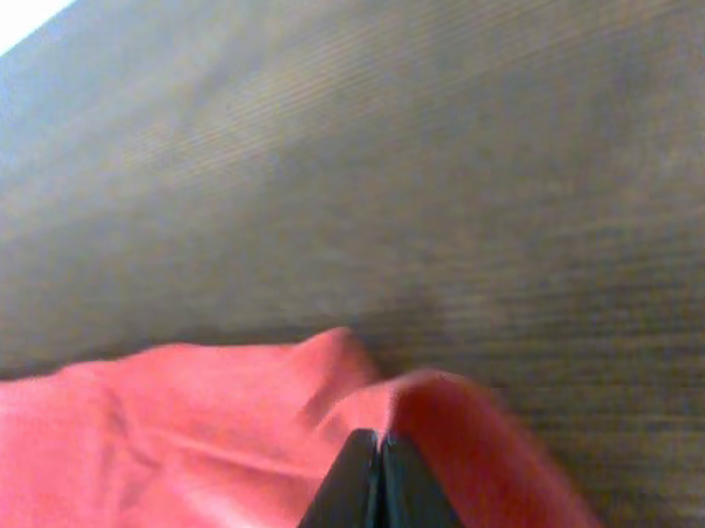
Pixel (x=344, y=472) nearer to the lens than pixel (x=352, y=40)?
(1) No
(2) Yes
(2) Yes
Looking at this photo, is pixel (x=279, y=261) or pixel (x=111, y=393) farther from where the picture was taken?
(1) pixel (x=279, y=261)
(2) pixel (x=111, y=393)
(2) pixel (x=111, y=393)
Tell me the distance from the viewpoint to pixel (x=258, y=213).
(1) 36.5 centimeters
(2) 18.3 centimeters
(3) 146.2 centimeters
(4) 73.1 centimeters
(2) 18.3 centimeters
